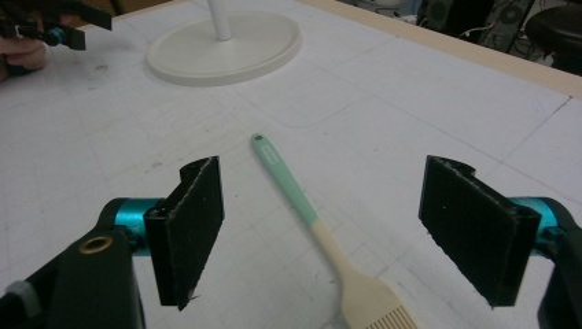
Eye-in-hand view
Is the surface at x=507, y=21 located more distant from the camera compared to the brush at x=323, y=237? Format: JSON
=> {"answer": true}
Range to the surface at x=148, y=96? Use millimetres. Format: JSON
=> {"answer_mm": 334}
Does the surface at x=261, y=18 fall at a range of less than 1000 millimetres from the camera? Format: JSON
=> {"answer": true}
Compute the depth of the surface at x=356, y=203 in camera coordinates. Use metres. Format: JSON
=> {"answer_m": 0.212}
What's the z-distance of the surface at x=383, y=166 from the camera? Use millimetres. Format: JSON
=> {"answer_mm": 235}
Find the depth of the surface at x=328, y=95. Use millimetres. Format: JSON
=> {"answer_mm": 310}
